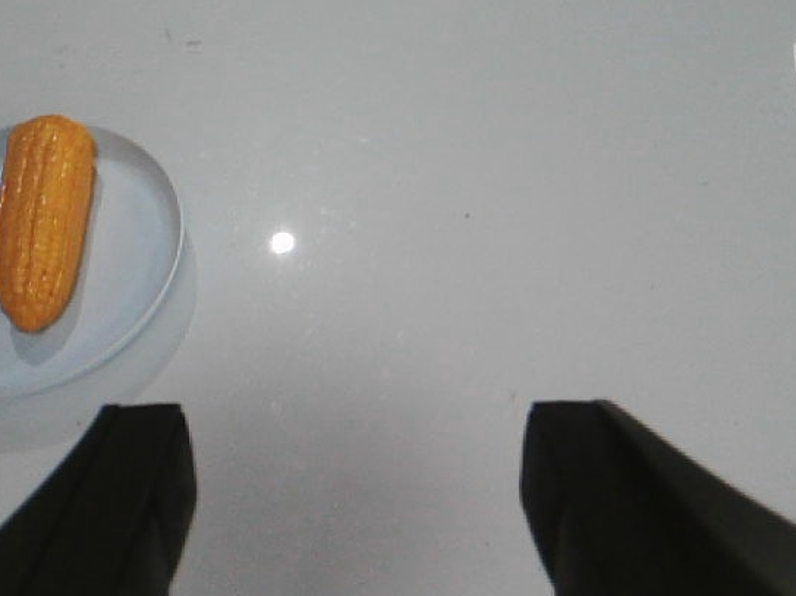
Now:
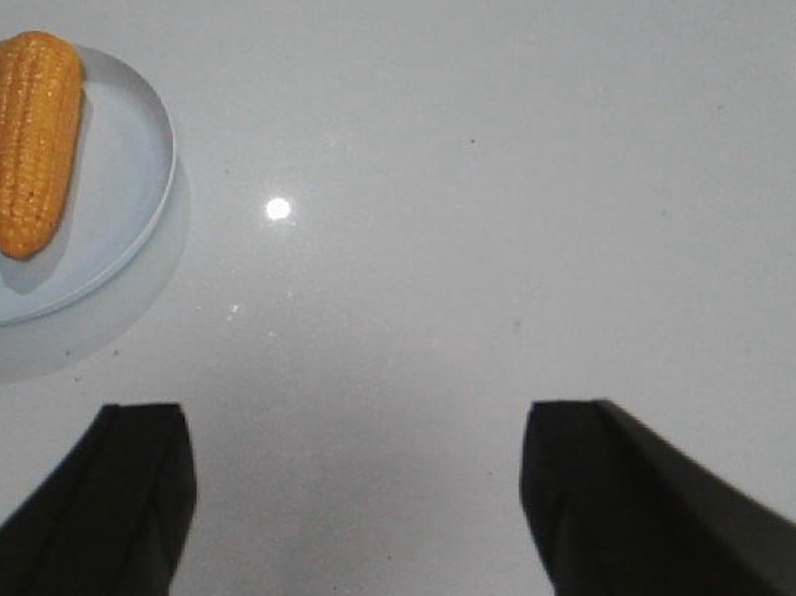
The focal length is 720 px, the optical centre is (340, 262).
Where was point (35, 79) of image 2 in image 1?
[49, 162]
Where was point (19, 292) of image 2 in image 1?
[32, 364]
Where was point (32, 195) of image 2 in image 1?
[46, 273]
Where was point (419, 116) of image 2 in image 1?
[413, 186]
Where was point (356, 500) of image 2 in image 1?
[361, 566]
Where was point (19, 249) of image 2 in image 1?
[33, 324]
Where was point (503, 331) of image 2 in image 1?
[499, 395]
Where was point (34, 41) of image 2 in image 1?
[48, 125]
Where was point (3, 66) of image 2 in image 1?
[18, 150]
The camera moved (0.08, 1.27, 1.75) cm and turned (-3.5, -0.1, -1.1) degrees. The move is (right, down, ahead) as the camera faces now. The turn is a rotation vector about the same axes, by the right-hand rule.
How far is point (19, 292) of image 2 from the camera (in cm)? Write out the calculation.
In image 1: (32, 364)
Lens distortion: small
Corrected for the turn = (32, 364) rotated by (3.5, 0.1, 1.1) degrees = (34, 314)
Parallax in y = 314 - 292 = 22 px
Pixels from centre = 314 - 262 = 52 px
Depth = (focal length · move down - pixels from centre · move ahead) / parallax = (720 · 1.27 - 52 · 1.75) / 22 = (914.4 - 91) / 22 = 823.4 / 22 = 37.4 cm
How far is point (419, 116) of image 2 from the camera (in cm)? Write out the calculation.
In image 1: (413, 186)
Lens distortion: small
Corrected for the turn = (413, 186) rotated by (3.5, 0.1, 1.1) degrees = (417, 143)
Parallax in y = 143 - 116 = 27 px
Pixels from centre = 143 - 262 = -119 px
Depth = (focal length · move down - pixels from centre · move ahead) / parallax = (720 · 1.27 - (-119) · 1.75) / 27 = (914.4 - (-208.25)) / 27 = 1122.65 / 27 = 41.6 cm
